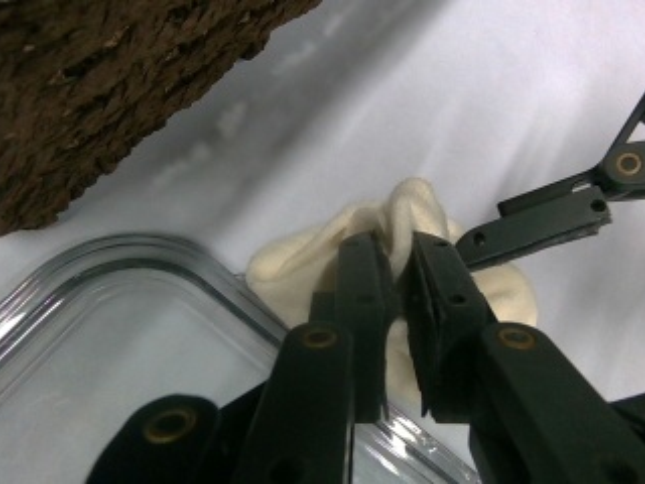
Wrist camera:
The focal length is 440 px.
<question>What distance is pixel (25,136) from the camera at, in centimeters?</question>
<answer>8.1</answer>
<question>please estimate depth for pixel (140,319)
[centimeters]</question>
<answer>11.5</answer>
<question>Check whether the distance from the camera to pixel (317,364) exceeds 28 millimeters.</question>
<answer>Yes.</answer>
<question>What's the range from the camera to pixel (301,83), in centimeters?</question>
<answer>14.6</answer>
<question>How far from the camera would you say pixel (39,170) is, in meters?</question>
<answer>0.093</answer>
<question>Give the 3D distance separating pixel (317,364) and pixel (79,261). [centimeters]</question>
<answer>7.8</answer>
